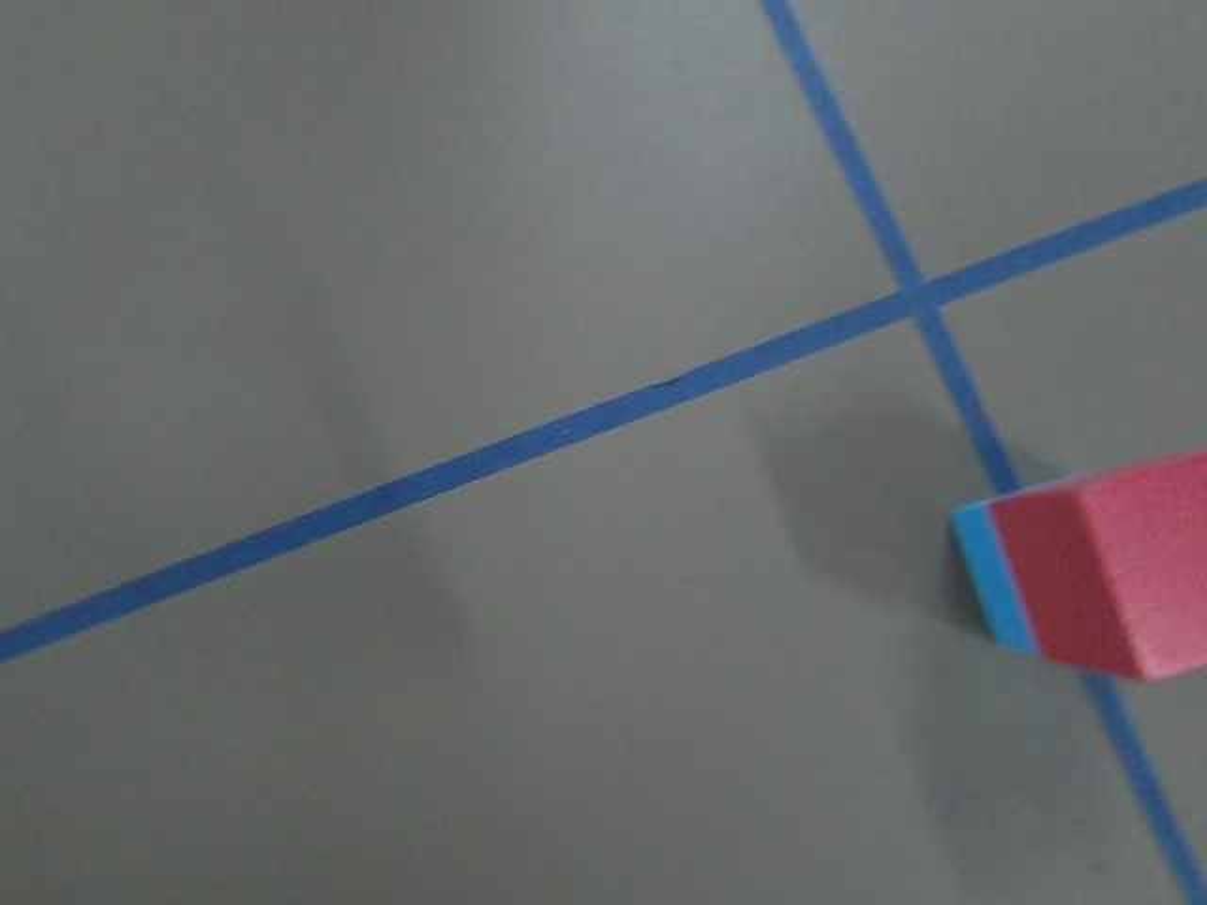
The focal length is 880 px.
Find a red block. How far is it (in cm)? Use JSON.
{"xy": [1104, 547], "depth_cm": 21.1}
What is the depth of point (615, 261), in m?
0.313
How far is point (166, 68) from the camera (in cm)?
31.8
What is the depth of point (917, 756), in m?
0.297
